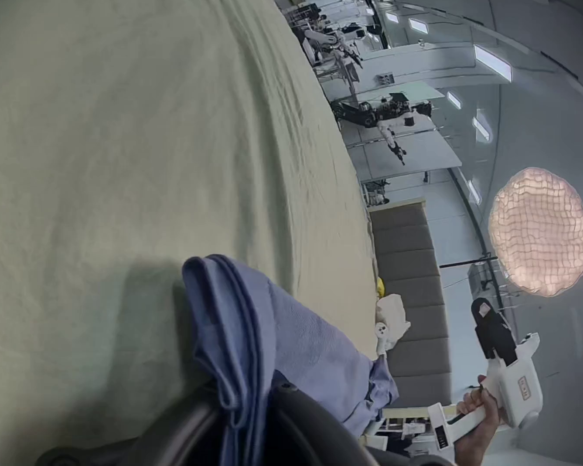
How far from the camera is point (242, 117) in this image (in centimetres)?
20.9

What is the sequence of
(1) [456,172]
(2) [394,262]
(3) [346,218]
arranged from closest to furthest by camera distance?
(3) [346,218] < (2) [394,262] < (1) [456,172]

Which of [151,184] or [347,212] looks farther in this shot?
[347,212]

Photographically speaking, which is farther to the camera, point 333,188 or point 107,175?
point 333,188

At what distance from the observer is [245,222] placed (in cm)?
17.9

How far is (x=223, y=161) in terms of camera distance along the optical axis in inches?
6.57

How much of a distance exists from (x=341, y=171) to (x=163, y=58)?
2.347 ft

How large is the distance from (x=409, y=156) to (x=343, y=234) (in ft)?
10.05

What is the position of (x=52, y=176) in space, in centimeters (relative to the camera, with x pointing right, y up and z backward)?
(-8.3, 2.5, -5.9)

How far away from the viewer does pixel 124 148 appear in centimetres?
9.2

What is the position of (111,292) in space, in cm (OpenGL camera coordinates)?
(-6.8, -2.1, -7.5)

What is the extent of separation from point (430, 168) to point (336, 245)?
2.93m

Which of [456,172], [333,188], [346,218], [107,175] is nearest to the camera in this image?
[107,175]

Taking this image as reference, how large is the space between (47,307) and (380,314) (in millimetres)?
1059

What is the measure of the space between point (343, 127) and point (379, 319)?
392.0 centimetres

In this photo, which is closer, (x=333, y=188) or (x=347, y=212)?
(x=333, y=188)

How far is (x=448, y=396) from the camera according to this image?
30.73 inches

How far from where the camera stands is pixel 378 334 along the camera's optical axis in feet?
2.98

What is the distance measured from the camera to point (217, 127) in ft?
0.55

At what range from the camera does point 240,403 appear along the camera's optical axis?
7.2cm

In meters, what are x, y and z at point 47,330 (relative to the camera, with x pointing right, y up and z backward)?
(-0.078, -0.029, -0.047)

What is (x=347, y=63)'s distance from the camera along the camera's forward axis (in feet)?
11.03

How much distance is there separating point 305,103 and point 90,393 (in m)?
0.60
